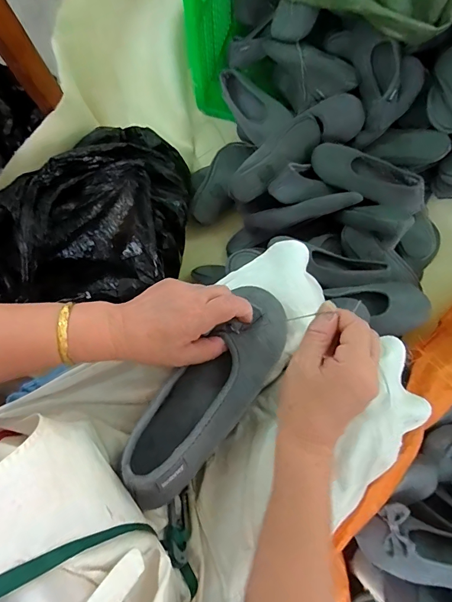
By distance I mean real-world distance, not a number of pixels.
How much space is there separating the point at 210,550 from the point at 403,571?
0.363m

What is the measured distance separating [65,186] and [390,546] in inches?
30.23

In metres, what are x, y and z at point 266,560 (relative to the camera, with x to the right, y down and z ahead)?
(0.033, 0.211, 0.301)

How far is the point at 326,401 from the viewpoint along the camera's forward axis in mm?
293

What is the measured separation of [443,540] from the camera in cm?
55.7

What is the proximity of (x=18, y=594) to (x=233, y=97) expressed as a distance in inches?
37.03

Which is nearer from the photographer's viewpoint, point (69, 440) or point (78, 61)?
point (69, 440)

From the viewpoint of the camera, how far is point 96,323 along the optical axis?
33.9 cm

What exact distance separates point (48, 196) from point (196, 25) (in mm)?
478

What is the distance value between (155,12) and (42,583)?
1292 mm

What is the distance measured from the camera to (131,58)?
38.89 inches

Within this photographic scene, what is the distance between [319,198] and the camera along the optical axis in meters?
0.749

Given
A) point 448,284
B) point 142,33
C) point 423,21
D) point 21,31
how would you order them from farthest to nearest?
point 142,33 → point 448,284 → point 423,21 → point 21,31

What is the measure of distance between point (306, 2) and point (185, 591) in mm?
1040

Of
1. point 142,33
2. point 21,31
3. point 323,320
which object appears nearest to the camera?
point 323,320

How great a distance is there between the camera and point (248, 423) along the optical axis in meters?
0.424

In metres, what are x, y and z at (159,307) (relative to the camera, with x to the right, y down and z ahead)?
(-0.061, 0.006, 0.342)

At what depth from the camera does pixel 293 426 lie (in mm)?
301

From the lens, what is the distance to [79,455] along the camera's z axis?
0.962 ft

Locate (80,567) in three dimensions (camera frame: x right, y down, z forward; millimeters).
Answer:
(-89, 163, 228)

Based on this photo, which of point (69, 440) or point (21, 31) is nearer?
point (69, 440)

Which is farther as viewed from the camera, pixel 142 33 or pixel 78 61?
pixel 142 33

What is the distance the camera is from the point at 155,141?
0.787m
